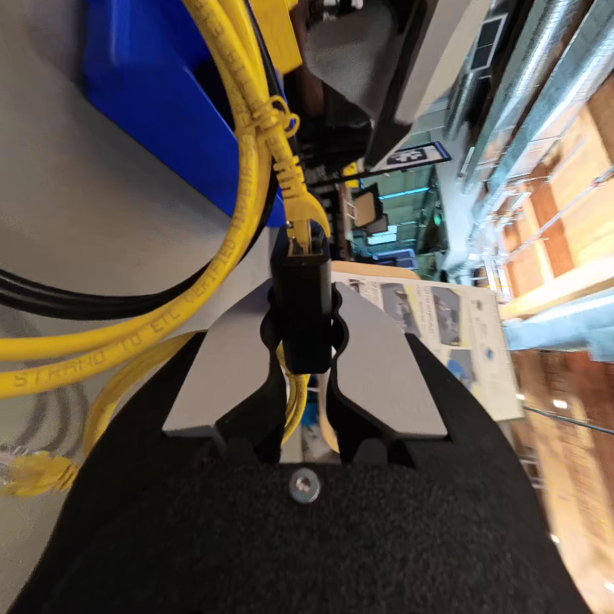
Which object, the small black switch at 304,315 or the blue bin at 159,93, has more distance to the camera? the blue bin
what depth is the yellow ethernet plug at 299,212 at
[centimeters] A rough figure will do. 8 cm
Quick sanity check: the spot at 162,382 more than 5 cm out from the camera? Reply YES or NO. YES
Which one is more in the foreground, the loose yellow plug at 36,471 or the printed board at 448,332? the loose yellow plug
